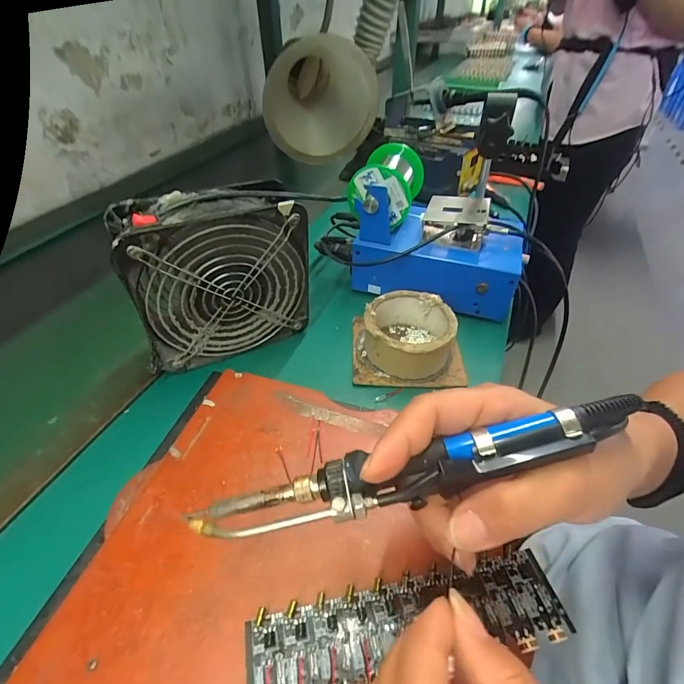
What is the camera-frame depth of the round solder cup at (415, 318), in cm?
37.7
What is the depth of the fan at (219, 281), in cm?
34.7
